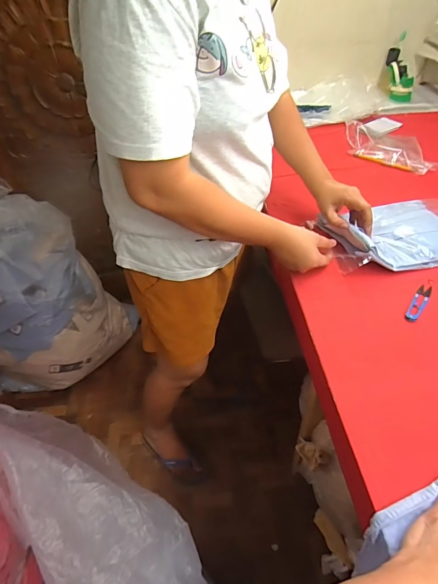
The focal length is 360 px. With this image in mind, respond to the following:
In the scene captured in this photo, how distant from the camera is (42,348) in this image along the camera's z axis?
4.383 feet

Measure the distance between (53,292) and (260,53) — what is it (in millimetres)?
1026

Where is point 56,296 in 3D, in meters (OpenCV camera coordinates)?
(-0.580, 0.018, 1.285)

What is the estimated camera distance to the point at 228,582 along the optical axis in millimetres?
1100

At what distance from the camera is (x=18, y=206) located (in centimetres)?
125.9

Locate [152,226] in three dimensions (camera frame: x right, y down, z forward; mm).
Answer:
(-128, -128, 695)

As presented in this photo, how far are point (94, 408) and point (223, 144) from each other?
1.295 metres

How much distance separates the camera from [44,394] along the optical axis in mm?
1505

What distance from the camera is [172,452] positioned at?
4.295 ft

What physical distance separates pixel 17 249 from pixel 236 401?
38.33 inches

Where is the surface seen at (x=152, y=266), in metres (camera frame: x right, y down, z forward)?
(-0.136, -0.053, 0.738)

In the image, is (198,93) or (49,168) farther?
(49,168)

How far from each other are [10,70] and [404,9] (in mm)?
1384

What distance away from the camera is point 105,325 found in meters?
1.528

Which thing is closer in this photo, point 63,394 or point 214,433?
point 214,433

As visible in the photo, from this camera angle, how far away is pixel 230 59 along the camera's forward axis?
1.669 feet

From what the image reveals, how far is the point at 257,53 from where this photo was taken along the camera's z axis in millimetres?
586

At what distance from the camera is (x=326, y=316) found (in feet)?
2.143

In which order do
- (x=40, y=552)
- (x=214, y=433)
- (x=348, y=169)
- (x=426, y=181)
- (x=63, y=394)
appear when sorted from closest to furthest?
(x=40, y=552), (x=426, y=181), (x=348, y=169), (x=214, y=433), (x=63, y=394)

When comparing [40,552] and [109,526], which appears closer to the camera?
[40,552]

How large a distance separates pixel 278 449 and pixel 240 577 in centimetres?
40.1

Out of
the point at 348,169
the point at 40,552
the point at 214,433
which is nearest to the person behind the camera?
the point at 40,552

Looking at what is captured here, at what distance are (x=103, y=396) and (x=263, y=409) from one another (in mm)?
680
